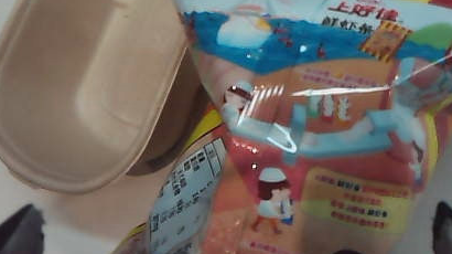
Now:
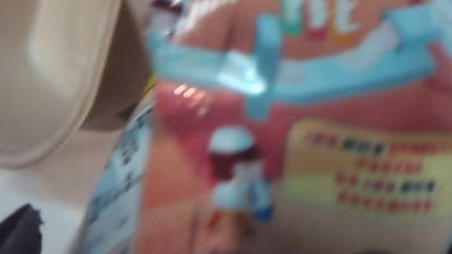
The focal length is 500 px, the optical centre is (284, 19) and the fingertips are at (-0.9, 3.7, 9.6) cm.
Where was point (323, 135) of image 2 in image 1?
[326, 177]
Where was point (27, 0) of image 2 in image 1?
[80, 60]
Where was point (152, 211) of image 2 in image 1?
[218, 214]
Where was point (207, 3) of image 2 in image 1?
[264, 93]
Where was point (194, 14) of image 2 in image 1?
[255, 99]
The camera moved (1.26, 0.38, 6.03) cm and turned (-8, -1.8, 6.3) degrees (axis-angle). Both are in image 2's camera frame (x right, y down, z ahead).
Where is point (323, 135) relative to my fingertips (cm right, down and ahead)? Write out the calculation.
Match in image 1: (326, 177)
Lens distortion: small
With the camera's turn undone = (326, 177) rotated by (8, 1.8, -6.3) degrees = (353, 97)
Disparity in y = 97 − 135 = -38 px
Pixels from centre = 97 − 19 = 78 px
Depth = (focal length × move down − pixels from centre × move ahead) ÷ disparity = (500 × 0.38 − 78 × 6.03) ÷ (-38) = (190 − 470.34) ÷ (-38) = -280.34 ÷ (-38) = 7.4 cm
Right of the camera = (x − centre x) × depth ÷ focal length = (323 − 284) × 7.4 ÷ 500 = 0.6 cm
Down from the camera = (y − centre y) × depth ÷ focal length = (135 − 19) × 7.4 ÷ 500 = 1.7 cm
Offset = (right, down, depth) − fingertips = (0.6, 1.7, 7.4) − (-0.9, 3.7, 9.6) = (1.5, -2.0, -2.2) cm
Between the fingers? no
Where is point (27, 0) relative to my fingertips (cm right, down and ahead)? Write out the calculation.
Match in image 1: (80, 60)
Lens distortion: small
With the camera's turn undone = (80, 60) rotated by (8, 1.8, -6.3) degrees = (101, 11)
Disparity in x = 101 − 27 = 74 px
Pixels from centre = 101 − 284 = -183 px
Depth = (focal length × move right − pixels from centre × move ahead) ÷ disparity = (500 × 1.26 − (-183) × 6.03) ÷ 74 = (630 − (-1103.49)) ÷ 74 = 1733.49 ÷ 74 = 23.4 cm
Right of the camera = (x − centre x) × depth ÷ focal length = (27 − 284) × 23.4 ÷ 500 = -12.0 cm
Down from the camera = (y − centre y) × depth ÷ focal length = (0 − 19) × 23.4 ÷ 500 = -0.9 cm
Offset = (right, down, depth) − fingertips = (-12.0, -0.9, 23.4) − (-0.9, 3.7, 9.6) = (-11.1, -4.6, 13.8) cm
Between the fingers? no
